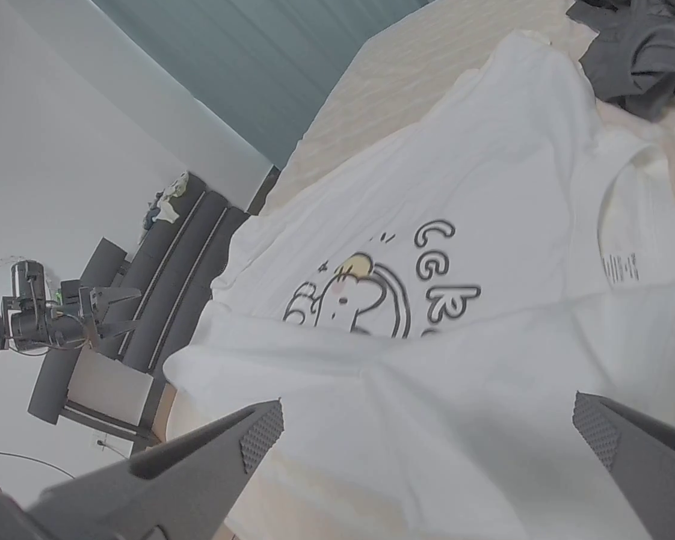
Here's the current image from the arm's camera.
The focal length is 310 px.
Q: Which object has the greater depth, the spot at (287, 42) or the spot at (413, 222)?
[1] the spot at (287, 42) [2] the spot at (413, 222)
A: [1] the spot at (287, 42)
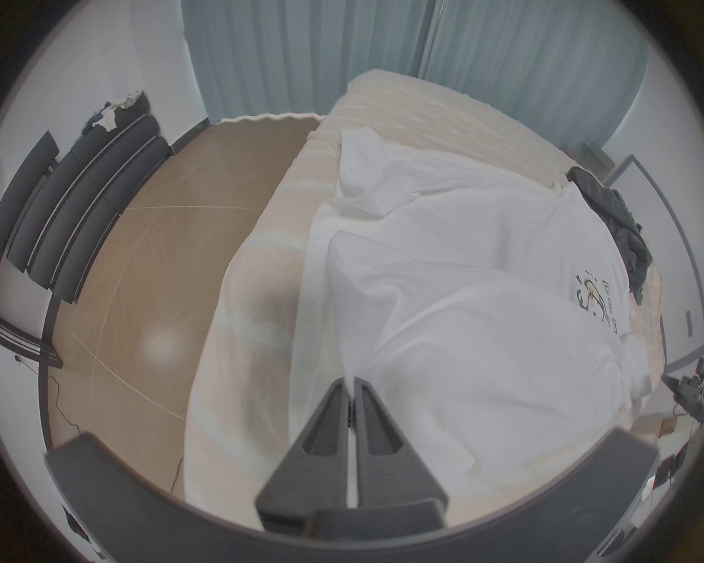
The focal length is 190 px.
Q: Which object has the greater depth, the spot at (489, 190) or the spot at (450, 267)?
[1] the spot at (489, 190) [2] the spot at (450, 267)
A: [1] the spot at (489, 190)
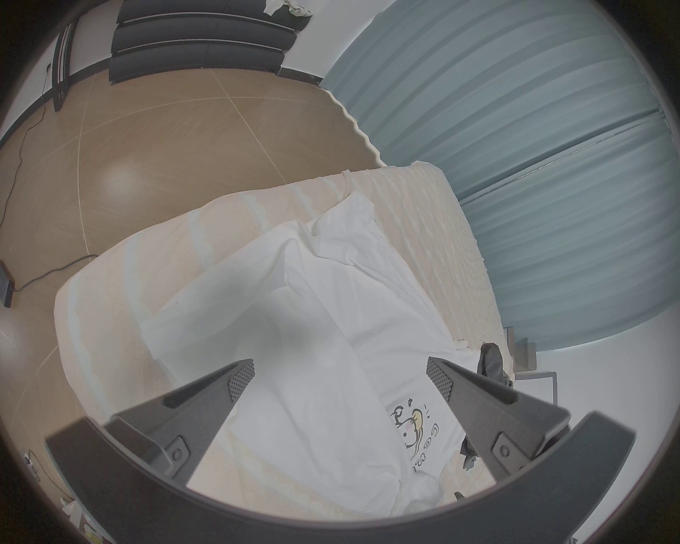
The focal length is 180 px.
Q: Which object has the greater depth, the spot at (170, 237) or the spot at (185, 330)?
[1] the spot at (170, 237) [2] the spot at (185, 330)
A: [1] the spot at (170, 237)
